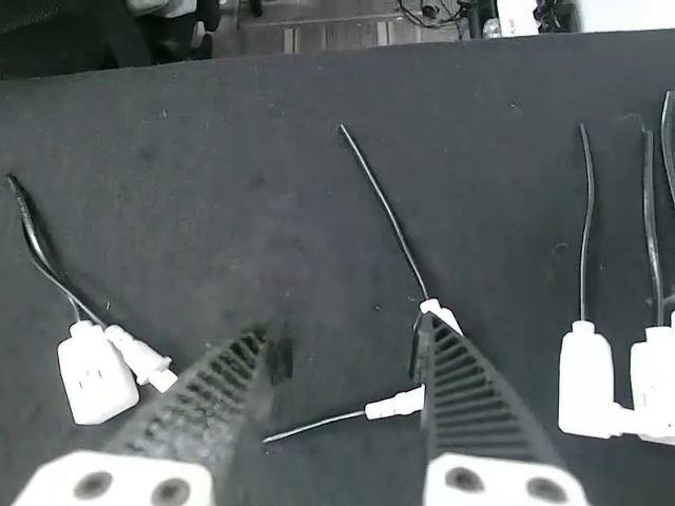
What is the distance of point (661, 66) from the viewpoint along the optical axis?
289 millimetres

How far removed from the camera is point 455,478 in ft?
0.248

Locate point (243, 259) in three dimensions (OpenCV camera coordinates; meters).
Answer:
(-0.054, 0.008, 0.292)

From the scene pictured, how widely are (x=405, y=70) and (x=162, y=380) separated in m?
0.238

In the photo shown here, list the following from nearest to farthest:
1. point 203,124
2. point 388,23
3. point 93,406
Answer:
point 93,406 → point 203,124 → point 388,23

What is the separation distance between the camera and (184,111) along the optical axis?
12.56 inches

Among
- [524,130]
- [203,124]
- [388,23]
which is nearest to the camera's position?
[524,130]

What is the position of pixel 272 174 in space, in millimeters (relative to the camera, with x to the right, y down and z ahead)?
(-37, -45, 302)

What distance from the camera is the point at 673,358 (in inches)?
9.03

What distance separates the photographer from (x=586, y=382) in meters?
0.239

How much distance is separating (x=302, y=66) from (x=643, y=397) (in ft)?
0.885

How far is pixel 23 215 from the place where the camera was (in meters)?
0.312

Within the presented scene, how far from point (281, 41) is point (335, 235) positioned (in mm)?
1009

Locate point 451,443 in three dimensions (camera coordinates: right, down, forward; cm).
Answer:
(2.1, 3.5, 8.5)

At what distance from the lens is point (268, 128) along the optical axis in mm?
309

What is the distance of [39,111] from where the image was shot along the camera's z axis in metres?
0.332

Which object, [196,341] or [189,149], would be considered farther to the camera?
[189,149]

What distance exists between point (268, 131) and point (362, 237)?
9.4 centimetres

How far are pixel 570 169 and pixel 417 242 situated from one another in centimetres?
9.9

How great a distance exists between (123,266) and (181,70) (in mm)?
138

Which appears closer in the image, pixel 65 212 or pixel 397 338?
pixel 397 338

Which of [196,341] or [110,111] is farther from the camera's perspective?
[110,111]

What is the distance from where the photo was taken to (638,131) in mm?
282
